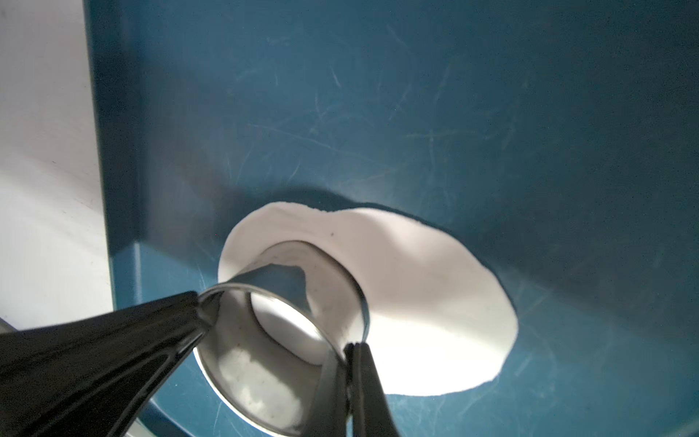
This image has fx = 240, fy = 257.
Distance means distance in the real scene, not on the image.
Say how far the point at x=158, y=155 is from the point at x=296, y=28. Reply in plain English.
The distance of the point at x=158, y=155 from the point at x=296, y=28 is about 0.087 meters.

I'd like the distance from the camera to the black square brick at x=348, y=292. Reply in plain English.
I don't see the black square brick anywhere in the frame.

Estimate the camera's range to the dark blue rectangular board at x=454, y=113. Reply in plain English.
The dark blue rectangular board at x=454, y=113 sits 0.074 meters from the camera.

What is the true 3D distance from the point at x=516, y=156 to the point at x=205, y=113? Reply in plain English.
Straight-line distance, the point at x=516, y=156 to the point at x=205, y=113: 0.115 meters.

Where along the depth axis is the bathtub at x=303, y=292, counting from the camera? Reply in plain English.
I don't see any bathtub in this image.

